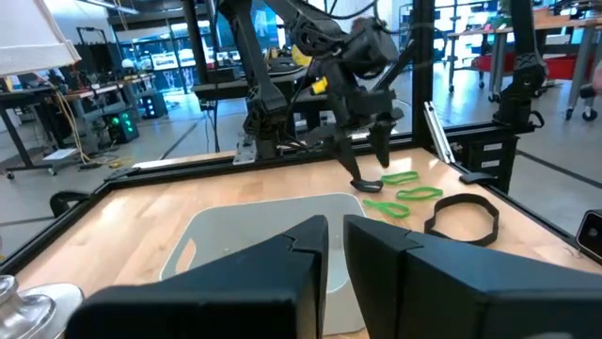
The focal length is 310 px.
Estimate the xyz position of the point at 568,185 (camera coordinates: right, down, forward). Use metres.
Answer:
(1.903, 0.089, 2.162)

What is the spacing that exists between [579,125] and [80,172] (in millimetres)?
5457

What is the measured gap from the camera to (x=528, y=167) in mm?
2489

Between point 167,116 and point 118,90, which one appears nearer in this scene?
point 118,90

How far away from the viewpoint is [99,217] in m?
0.571

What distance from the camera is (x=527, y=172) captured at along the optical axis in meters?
2.391

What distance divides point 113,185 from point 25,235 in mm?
2287

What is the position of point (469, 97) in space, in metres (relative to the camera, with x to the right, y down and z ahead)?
(2.161, -0.976, 3.930)

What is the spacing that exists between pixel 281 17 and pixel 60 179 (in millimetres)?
3791

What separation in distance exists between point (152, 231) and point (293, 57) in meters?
1.105

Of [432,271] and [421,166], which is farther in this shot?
[421,166]

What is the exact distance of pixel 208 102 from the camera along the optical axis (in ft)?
4.327

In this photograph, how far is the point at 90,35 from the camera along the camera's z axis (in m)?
4.149

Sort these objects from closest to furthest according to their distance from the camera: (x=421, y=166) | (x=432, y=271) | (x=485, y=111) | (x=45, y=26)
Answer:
(x=432, y=271) → (x=45, y=26) → (x=421, y=166) → (x=485, y=111)

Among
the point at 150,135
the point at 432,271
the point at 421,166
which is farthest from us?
the point at 150,135

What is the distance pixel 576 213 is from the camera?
1857mm

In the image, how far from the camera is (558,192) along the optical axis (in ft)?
6.854

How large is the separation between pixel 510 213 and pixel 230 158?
574 millimetres

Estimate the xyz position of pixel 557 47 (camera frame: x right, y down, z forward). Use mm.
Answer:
(3084, -1519, 3661)

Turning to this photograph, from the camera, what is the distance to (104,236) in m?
0.500

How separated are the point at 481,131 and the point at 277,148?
1.600 ft

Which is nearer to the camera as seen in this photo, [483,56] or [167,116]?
[483,56]

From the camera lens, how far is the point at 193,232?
35.2 centimetres
